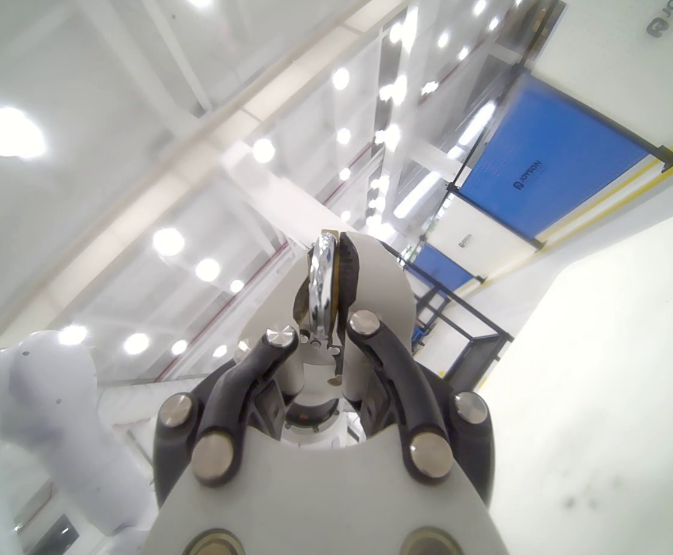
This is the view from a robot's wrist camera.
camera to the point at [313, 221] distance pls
The depth is 3.075 m.

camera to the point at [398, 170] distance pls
The depth is 5.344 m.

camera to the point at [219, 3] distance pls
The depth is 2.259 m.

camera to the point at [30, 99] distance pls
The depth is 1.774 m.

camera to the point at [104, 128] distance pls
The depth is 2.273 m.

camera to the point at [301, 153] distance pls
The depth is 3.902 m.

